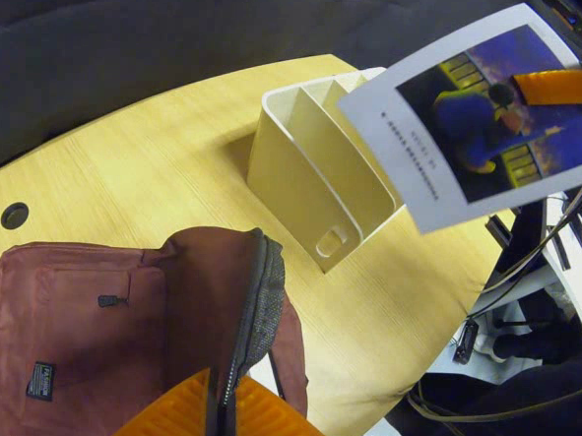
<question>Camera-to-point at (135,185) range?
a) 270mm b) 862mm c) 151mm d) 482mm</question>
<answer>d)</answer>
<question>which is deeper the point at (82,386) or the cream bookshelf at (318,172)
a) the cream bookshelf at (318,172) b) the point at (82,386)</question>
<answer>a)</answer>
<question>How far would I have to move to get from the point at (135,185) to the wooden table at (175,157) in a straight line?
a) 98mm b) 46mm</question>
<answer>a)</answer>
